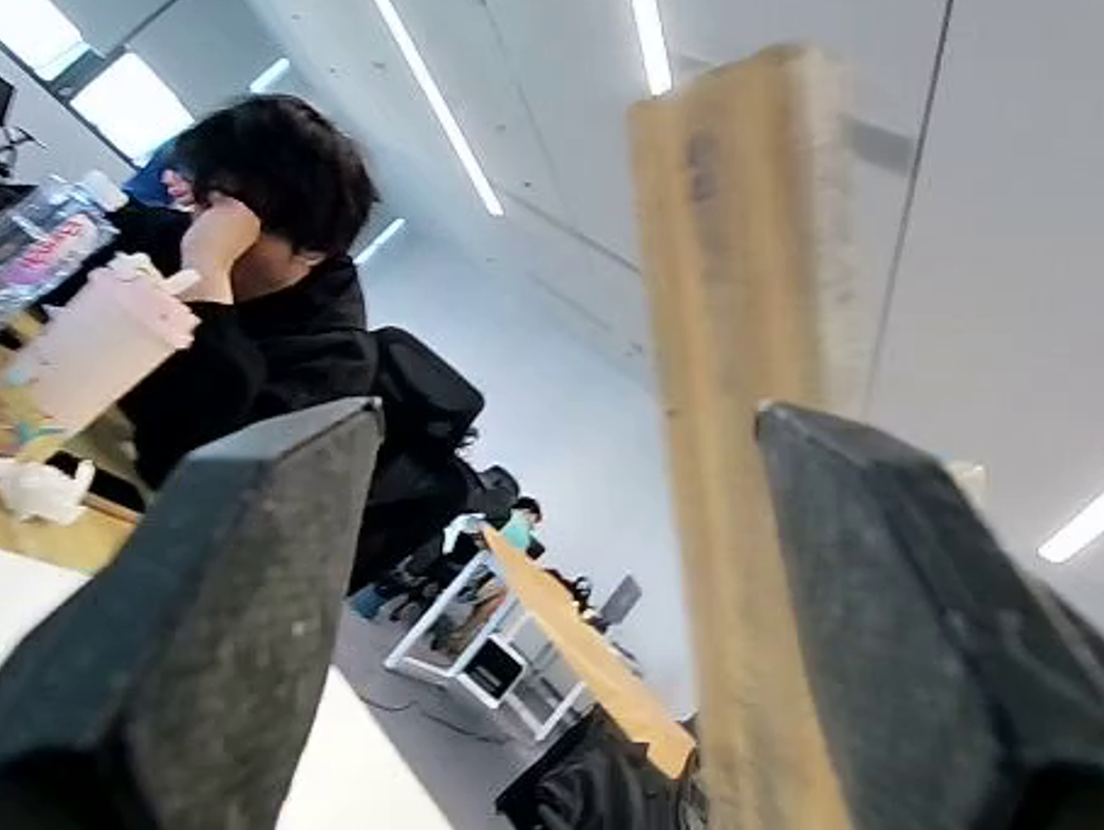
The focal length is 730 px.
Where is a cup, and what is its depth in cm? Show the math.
Location: (122, 324)
Edge pixels: (44, 328), (108, 408)
Size in the image = √((108 − 44)² + (408 − 328)²) = 102 px
Physical size ≈ 7.9 cm
Distance from the camera = focal length × physical size ÷ size in the image = 730 × 7.9 ÷ 102 = 56.5 cm
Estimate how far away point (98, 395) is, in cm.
59.3
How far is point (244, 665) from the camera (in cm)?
6.4
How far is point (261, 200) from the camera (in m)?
0.881
